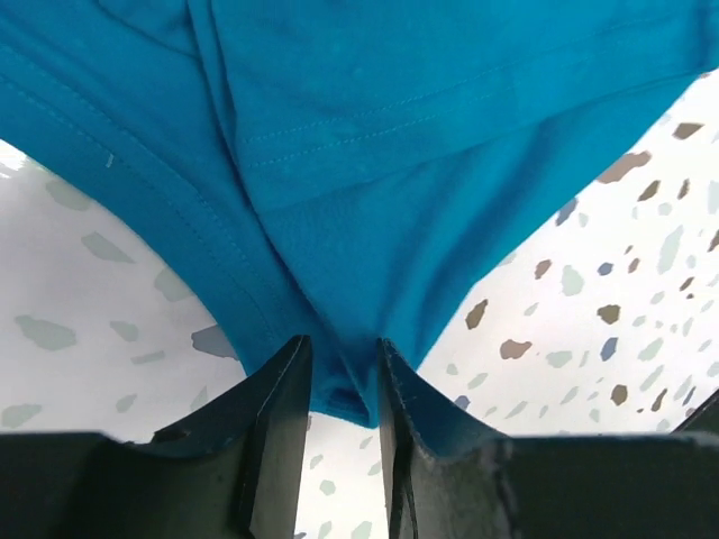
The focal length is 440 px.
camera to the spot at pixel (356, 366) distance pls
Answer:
0.160 metres
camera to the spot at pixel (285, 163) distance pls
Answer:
0.129 metres
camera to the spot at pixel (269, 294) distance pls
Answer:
0.146 metres
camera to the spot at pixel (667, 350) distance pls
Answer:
0.274 metres
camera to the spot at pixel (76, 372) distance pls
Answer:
0.141 metres
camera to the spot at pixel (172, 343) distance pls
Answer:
0.149 metres
